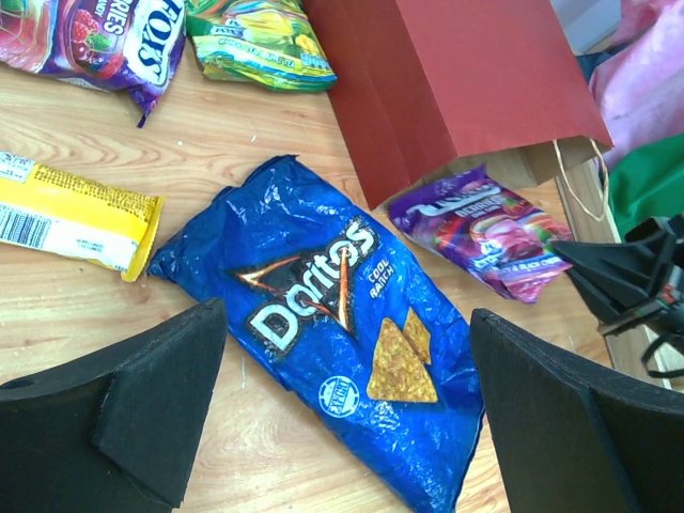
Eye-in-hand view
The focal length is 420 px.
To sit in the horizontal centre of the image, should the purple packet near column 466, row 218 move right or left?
left
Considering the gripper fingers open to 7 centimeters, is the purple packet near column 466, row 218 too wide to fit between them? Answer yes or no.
yes
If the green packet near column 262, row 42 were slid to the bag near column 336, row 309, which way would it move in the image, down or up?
down
